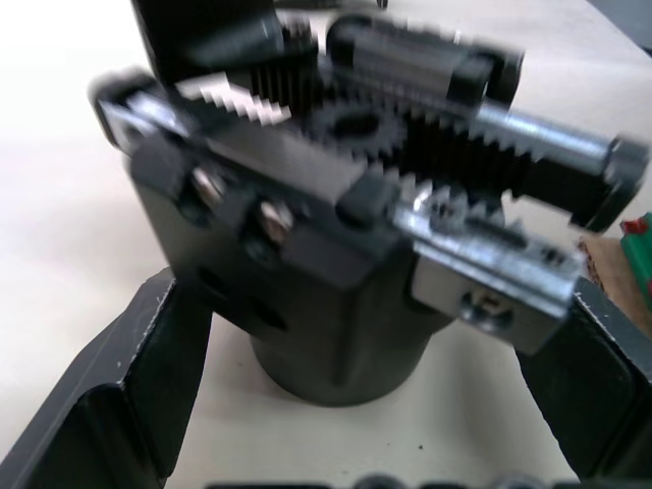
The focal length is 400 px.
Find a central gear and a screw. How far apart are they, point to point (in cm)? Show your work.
Central gear: at (361, 127), depth ≈ 6.9 cm
Screw: at (277, 219), depth ≈ 5.7 cm
Offset across the image ≈ 2.1 cm
Depth offset = 6.9 - 5.7 = 1.2 cm
Straight-line distance = sqrt(offset across the image^2 + depth offset^2) = sqrt(2.1^2 + 1.2^2) = 2.4 cm
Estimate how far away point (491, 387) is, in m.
0.092
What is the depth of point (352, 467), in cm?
8.1
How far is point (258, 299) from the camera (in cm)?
6.6
